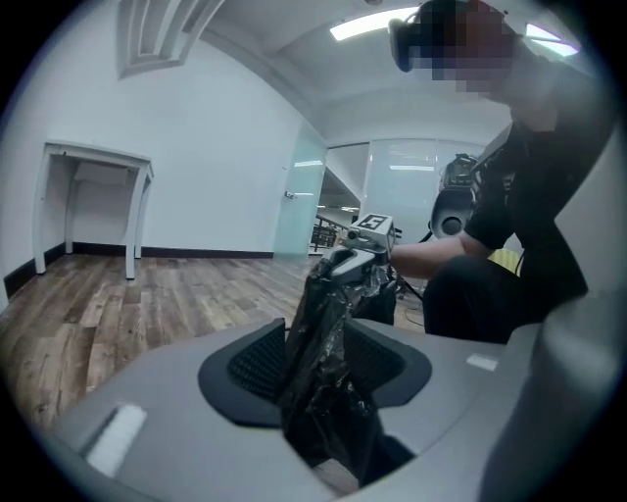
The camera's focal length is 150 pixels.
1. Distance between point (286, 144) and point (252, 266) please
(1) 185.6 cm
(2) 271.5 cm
1
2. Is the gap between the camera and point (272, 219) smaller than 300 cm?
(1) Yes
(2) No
1
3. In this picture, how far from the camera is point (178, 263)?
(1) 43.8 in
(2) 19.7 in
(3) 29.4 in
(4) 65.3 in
1
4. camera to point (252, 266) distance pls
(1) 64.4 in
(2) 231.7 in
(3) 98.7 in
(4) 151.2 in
1
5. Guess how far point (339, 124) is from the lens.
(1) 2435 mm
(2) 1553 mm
1
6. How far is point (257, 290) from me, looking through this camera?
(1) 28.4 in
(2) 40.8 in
2
